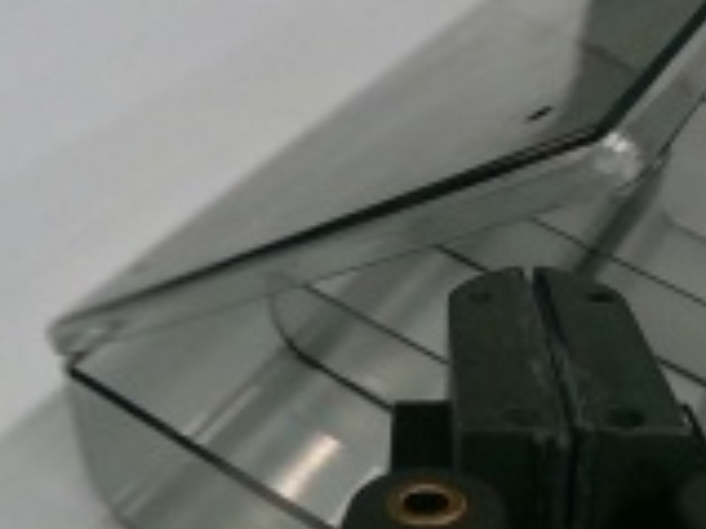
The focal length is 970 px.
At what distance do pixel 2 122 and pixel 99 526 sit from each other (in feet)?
0.49

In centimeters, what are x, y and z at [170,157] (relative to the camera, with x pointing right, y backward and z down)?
(-5.5, -30.4, -3.3)

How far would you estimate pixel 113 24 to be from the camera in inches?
14.04

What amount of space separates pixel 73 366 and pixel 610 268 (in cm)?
16.2

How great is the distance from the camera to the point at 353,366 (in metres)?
0.24

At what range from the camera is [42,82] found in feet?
1.07

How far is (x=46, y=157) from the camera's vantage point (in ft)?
0.98

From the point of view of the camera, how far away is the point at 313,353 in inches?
9.69

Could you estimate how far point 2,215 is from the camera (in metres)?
0.28

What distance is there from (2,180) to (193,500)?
145 millimetres

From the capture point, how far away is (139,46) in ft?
1.14

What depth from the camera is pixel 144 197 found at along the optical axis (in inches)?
11.39

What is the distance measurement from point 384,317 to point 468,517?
0.19 m

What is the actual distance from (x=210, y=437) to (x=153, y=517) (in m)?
0.03

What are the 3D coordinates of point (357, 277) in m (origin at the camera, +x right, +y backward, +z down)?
(0.002, -0.268, 0.004)

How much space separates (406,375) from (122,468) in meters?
0.08

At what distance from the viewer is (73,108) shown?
12.48 inches

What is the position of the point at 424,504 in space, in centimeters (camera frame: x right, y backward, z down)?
(0.5, -7.1, 1.8)
